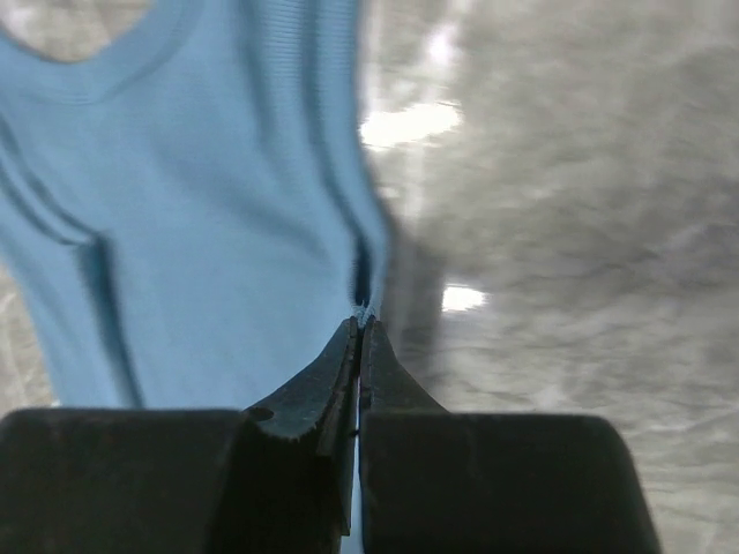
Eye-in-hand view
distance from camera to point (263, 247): 0.21 m
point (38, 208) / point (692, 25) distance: 0.32 m
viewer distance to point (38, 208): 0.26 m
